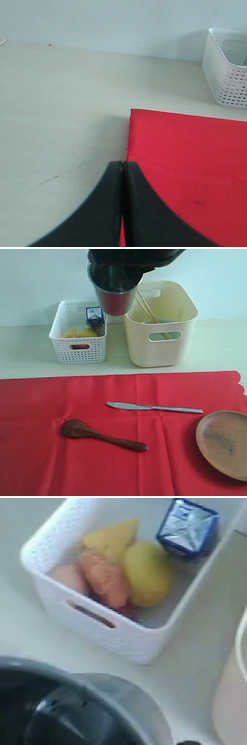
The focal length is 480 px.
- what is distance of the spot at pixel x=139, y=614 to the camera
Tell me briefly.
- Looks like 48.9 centimeters.
- Compute the depth of the spot at pixel x=155, y=606 in camera coordinates. Answer in a sentence.
- It's about 49.2 centimeters away.
- Does the spot at pixel x=20, y=569 lie beyond 28 centimeters of the camera?
- Yes
- Give the depth of the spot at pixel x=2, y=539 relative to the camera. Answer in a sentence.
- That's 54.3 centimeters.
